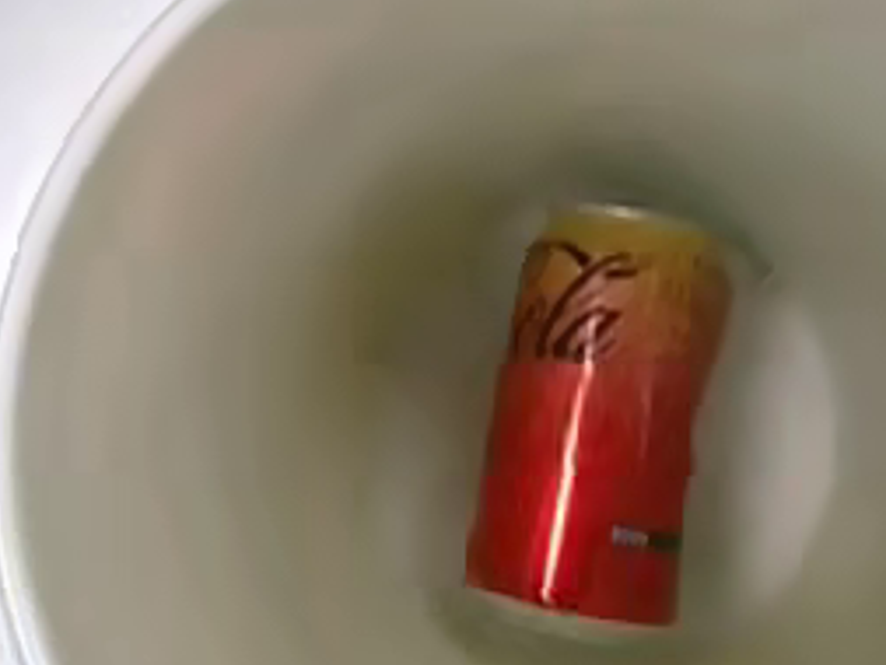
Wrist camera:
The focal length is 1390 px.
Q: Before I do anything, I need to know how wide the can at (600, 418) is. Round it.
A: I'd estimate 6 cm.
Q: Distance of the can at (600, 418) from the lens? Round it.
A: About 38 cm.
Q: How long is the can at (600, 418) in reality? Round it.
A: I'd put the can at (600, 418) at 11 cm.
